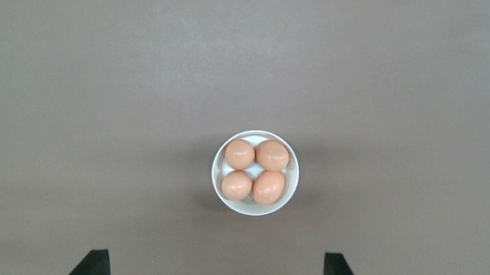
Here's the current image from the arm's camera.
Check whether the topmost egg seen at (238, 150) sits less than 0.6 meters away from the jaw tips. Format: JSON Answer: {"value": true}
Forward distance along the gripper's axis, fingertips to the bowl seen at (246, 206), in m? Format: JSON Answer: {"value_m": 0.339}
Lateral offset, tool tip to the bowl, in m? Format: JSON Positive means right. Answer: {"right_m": 0.018}
